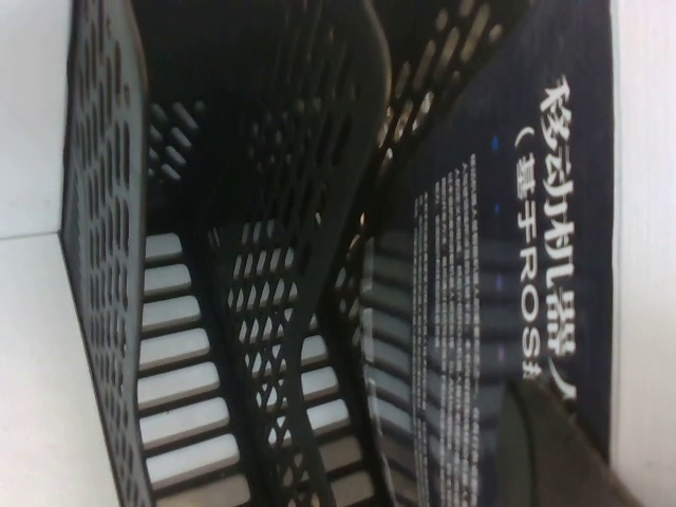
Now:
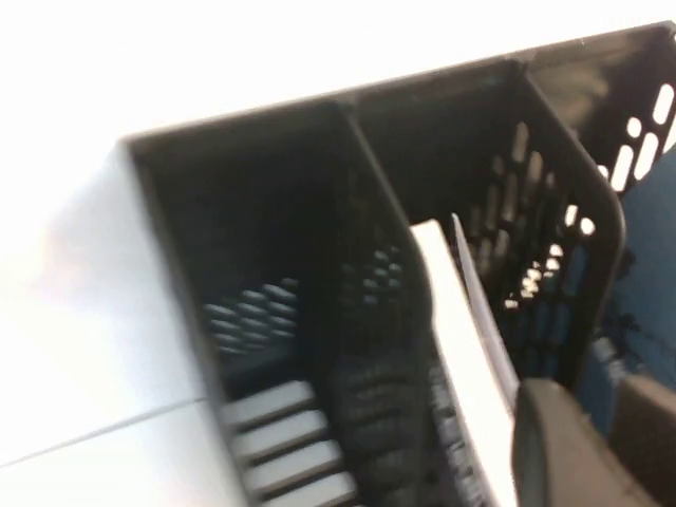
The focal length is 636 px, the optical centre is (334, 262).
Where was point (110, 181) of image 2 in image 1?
out of view
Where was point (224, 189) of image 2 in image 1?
out of view
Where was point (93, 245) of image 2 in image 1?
out of view
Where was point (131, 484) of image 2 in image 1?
out of view
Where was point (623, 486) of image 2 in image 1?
on the gripper
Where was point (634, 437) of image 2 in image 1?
on the gripper
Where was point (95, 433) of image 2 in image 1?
out of view
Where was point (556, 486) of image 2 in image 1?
on the gripper
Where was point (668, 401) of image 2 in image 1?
on the gripper
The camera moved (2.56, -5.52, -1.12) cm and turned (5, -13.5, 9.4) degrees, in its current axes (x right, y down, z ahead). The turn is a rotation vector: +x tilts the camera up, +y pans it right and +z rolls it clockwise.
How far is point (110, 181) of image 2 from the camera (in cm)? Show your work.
In image 1: out of view, so can't triangulate
Estimated depth ≈ 28.0 cm
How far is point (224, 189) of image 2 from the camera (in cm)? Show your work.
In image 1: out of view, so can't triangulate
Estimated depth ≈ 29.4 cm
